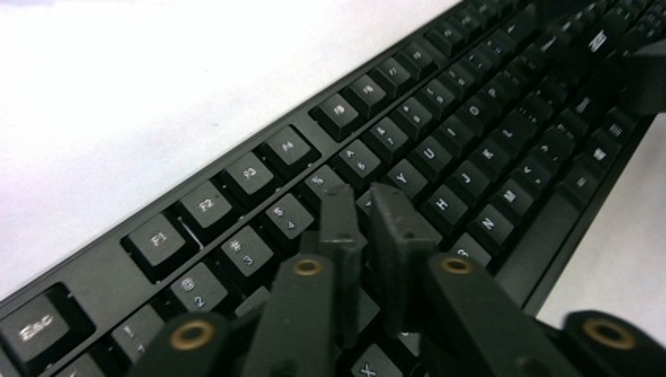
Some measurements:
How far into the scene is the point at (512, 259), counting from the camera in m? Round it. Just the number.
0.14

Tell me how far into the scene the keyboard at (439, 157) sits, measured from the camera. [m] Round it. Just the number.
0.15

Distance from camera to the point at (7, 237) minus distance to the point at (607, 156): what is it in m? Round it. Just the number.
-0.05

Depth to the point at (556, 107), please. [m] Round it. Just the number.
0.18

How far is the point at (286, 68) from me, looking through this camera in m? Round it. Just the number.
0.18

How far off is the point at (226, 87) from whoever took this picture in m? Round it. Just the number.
0.17

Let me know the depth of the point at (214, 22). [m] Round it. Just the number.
0.19

